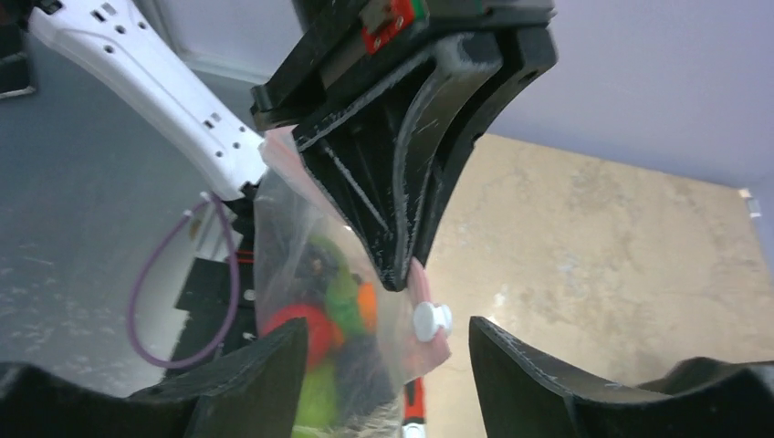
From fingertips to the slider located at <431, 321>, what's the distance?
Roughly 0.019 meters.

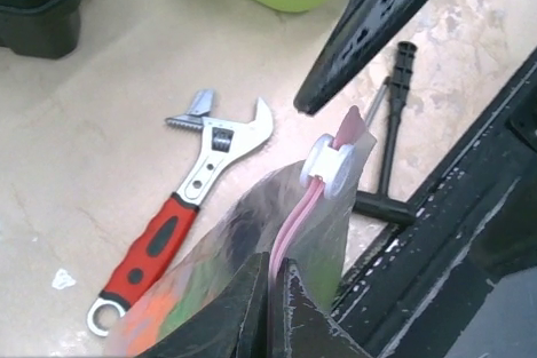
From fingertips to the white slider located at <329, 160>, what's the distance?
Roughly 0.040 meters.

